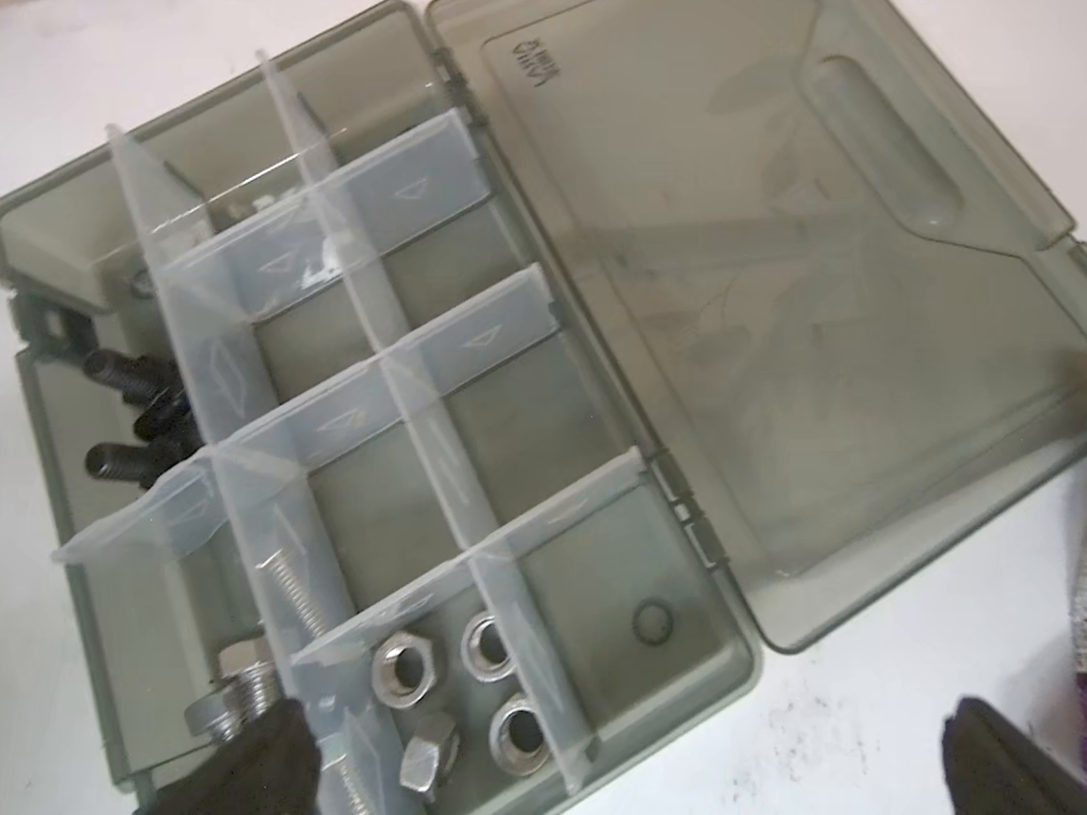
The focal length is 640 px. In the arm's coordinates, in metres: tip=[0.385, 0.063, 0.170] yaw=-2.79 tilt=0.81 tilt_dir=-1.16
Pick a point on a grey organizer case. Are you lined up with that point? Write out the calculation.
Grey organizer case: at (661, 314)
Where the gripper would land, going straight down: (649, 662)
Error right in the image ≈ 0.007 m
Error up in the image ≈ 0.133 m
Image right, in the arm's axes = (cos(yaw), sin(yaw)) = (cos(-2.79), sin(-2.79)) = (-0.939, -0.344)
Image up, in the arm's axes = (-sin(yaw), cos(yaw)) = (0.344, -0.939)
Move = error right · image right + error up · image up = 0.007 · (-0.939, -0.344) + 0.133 · (0.344, -0.939) = (0.039, -0.127) m
Target = tip + move = (0.385, 0.063) + (0.039, -0.127) = (0.424, -0.064) m
Distance to move = √(0.039² + (-0.127)²) = 0.133 m
Lined up (within 0.02 m)? 0.133 ≥ 0.02, so no
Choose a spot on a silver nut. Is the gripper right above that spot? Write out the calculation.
Silver nut: at (428, 760)
Where the gripper would land, going straight down: (649, 662)
Error right in the image ≈ -0.076 m
Error up in the image ≈ -0.027 m
Image right, in the arm's axes = (cos(yaw), sin(yaw)) = (cos(-2.79), sin(-2.79)) = (-0.939, -0.344)
Image up, in the arm's axes = (-sin(yaw), cos(yaw)) = (0.344, -0.939)
Move = error right · image right + error up · image up = -0.076 · (-0.939, -0.344) + (-0.027) · (0.344, -0.939) = (0.062, 0.051) m
Target = tip + move = (0.385, 0.063) + (0.062, 0.051) = (0.447, 0.114) m
Distance to move = √(0.062² + 0.051²) = 0.080 m
Lined up (within 0.02 m)? 0.080 ≥ 0.02, so no
